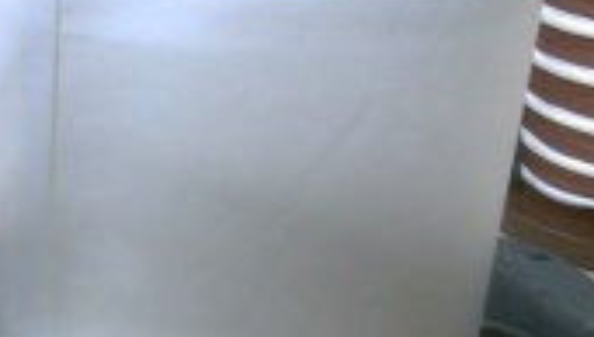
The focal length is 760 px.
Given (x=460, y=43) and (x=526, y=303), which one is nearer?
(x=460, y=43)

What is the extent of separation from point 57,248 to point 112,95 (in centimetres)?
1.5

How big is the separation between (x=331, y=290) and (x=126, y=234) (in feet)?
0.059

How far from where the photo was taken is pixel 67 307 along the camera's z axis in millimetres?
65

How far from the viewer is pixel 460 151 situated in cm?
6.8

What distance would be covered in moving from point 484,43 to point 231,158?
0.023m

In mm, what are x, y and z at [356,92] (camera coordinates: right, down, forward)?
(4, -6, 60)

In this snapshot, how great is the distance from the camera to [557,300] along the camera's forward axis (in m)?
0.083

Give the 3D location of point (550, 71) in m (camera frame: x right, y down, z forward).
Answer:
(0.069, -0.027, 0.234)

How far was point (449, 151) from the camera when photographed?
67 mm

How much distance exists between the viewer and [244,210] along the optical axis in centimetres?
6.1

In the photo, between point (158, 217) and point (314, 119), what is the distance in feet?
0.048

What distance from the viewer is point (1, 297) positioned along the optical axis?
0.230 feet

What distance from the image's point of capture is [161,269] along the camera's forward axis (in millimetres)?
62

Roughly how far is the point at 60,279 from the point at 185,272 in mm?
12

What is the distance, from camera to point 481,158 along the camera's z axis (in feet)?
0.232

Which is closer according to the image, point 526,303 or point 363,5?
point 363,5

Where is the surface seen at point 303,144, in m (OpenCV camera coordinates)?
(0.000, -0.002, 0.060)

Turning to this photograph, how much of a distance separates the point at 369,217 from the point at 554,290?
30mm

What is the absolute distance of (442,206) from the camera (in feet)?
0.226
